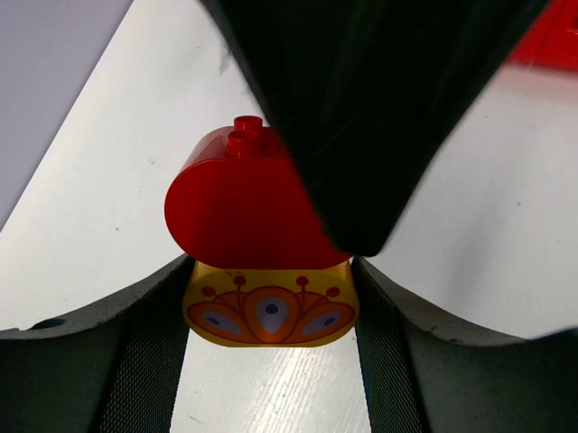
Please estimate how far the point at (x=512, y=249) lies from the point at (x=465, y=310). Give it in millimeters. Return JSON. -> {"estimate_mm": 66}
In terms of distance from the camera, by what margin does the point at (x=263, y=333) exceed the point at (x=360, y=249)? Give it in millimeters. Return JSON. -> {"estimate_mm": 44}
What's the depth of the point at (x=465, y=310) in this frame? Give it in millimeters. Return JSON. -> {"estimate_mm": 292}
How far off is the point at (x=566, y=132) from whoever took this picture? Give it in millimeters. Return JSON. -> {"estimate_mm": 307}
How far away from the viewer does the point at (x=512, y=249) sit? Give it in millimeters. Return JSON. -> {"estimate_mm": 295}
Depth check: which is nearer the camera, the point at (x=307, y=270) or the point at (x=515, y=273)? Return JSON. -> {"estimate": "point at (x=307, y=270)"}
